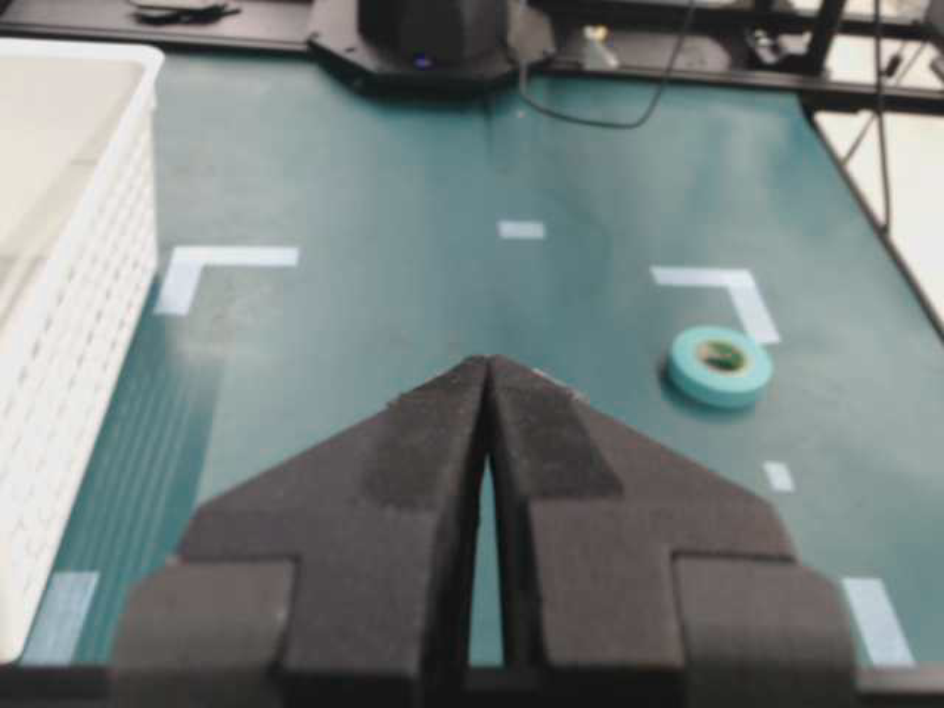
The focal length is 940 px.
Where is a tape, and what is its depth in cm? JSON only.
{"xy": [719, 368], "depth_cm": 49.4}
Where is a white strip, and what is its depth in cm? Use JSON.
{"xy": [887, 645], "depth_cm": 38.0}
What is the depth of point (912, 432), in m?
0.48
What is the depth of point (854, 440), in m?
0.47
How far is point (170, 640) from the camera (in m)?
0.07
